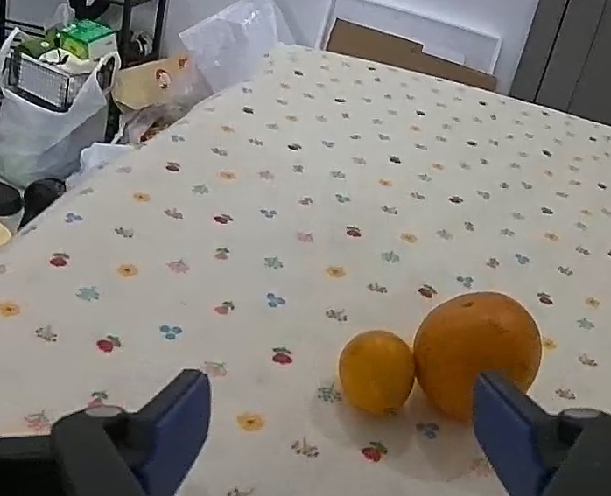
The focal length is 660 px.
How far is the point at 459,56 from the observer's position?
1.606 meters

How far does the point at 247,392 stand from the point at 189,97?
1.536 metres

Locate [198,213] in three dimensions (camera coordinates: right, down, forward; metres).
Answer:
(-0.046, -0.015, 0.276)

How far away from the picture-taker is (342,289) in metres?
0.251

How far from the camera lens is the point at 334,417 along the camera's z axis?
196mm

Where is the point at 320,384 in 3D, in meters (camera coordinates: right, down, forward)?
(0.005, 0.044, 0.207)

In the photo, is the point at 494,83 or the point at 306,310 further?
the point at 494,83

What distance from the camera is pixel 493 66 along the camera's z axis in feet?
5.230

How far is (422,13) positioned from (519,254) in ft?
4.765

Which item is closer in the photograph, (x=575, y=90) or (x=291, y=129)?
(x=291, y=129)

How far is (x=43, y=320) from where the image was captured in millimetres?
204

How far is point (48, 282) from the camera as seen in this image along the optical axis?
0.219 metres

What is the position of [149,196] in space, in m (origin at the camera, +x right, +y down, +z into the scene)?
(-0.068, -0.022, 0.278)

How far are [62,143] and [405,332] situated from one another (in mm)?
1480

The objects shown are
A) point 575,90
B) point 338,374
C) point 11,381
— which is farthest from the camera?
point 575,90

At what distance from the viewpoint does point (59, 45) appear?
150.8cm

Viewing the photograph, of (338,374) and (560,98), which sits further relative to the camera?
(560,98)

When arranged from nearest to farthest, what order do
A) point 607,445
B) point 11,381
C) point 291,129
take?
point 607,445 → point 11,381 → point 291,129

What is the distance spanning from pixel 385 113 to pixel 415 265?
0.170 meters

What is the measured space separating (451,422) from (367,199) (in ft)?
0.458

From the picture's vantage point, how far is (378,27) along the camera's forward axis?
162.1cm

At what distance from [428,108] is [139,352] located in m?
0.305

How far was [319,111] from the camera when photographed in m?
0.396
